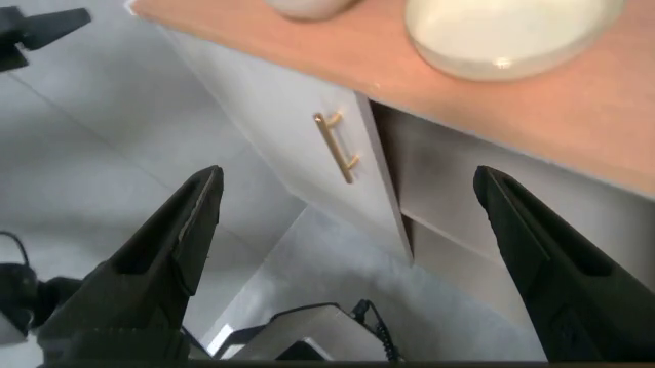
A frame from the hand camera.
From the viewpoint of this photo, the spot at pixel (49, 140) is 539 mm away.
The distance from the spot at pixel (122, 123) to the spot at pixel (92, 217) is 199 mm.
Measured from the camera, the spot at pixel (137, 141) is 640 mm away.
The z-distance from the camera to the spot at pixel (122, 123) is 606 mm.
